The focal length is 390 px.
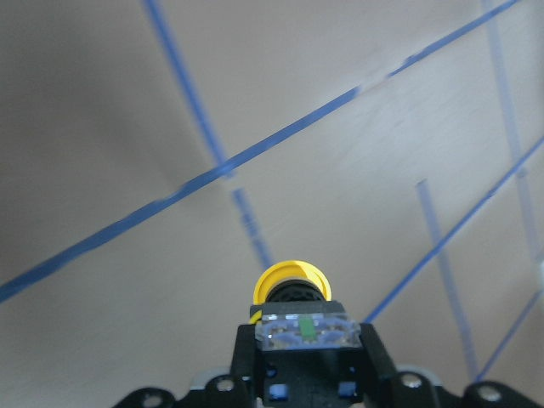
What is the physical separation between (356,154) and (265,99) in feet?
0.426

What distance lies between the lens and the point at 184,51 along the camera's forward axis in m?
0.325

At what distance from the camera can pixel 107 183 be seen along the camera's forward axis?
11.61 inches

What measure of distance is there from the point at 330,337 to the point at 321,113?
1.024ft

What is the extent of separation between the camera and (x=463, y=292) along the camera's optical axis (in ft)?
1.898

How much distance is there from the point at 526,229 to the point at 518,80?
10.00 inches

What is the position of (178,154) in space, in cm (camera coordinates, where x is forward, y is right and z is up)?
(32.5, -7.9, 4.2)

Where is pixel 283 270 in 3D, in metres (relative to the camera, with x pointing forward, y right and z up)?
(0.195, 0.004, -0.032)

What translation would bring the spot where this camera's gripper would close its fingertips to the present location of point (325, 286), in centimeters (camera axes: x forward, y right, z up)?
(3.3, 1.3, 1.8)

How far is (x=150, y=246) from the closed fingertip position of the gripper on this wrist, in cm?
19.2

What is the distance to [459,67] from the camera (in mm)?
549

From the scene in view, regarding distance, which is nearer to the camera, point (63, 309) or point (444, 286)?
point (63, 309)

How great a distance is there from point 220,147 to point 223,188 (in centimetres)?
3.6

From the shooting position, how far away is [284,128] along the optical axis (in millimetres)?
385

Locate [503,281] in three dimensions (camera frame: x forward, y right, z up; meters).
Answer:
(0.646, 0.376, -0.125)

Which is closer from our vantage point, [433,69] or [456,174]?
[433,69]

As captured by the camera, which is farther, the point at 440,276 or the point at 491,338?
the point at 491,338

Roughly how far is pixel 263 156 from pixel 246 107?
4.8cm

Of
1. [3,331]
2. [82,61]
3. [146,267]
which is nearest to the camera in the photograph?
[3,331]

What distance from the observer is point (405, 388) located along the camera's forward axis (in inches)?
4.26

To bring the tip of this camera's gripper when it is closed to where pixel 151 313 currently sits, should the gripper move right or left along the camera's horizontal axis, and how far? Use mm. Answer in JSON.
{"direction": "left", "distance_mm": 111}

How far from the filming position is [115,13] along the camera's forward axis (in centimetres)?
29.3

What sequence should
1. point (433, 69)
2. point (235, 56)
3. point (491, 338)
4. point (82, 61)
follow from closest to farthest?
point (82, 61) → point (235, 56) → point (433, 69) → point (491, 338)

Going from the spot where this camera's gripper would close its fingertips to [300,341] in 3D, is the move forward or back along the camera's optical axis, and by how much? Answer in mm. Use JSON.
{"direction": "back", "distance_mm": 29}

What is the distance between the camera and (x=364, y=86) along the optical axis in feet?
1.458

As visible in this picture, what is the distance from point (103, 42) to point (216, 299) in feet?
0.739

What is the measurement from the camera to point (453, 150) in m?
0.550
